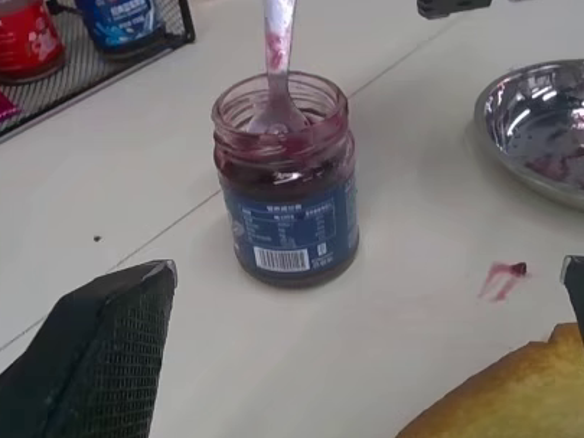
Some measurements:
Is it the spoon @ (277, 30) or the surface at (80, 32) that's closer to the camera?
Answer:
the spoon @ (277, 30)
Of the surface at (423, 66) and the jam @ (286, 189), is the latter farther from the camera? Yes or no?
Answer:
no
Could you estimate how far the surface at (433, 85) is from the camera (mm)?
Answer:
379mm
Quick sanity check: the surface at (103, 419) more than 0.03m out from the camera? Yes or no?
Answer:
yes
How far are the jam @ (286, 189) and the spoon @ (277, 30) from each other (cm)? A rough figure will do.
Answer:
6cm
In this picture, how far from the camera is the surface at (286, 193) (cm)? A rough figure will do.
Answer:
22cm
